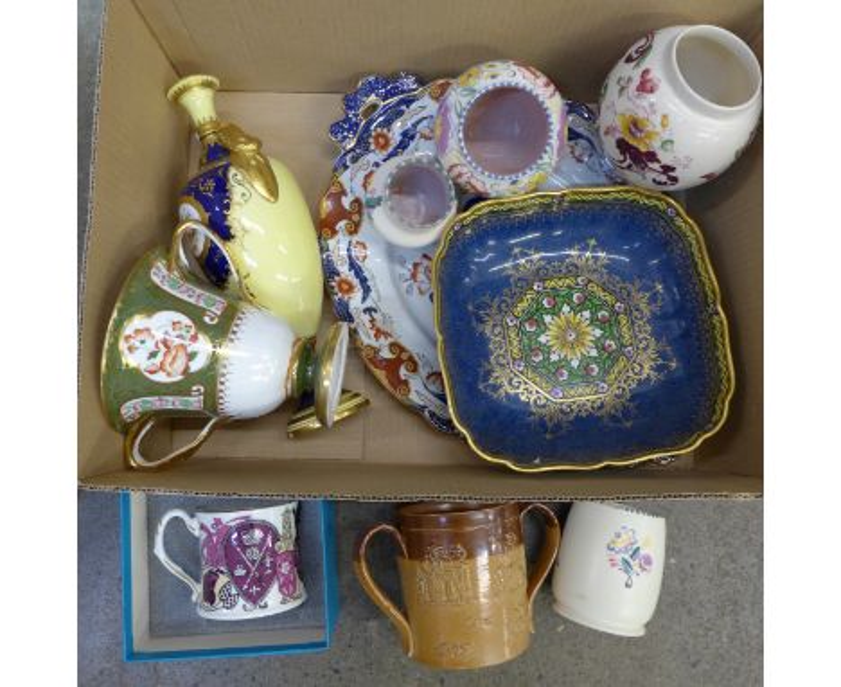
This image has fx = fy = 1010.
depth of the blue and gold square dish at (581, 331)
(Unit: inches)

~32.2 inches

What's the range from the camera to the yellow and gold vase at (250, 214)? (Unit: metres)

~0.746 metres

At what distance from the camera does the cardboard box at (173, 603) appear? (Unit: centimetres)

~80.6 centimetres

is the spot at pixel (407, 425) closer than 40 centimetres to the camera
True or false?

false

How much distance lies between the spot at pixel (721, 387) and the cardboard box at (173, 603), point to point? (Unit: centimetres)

~46.0 centimetres

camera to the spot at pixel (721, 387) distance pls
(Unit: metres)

~0.765 metres

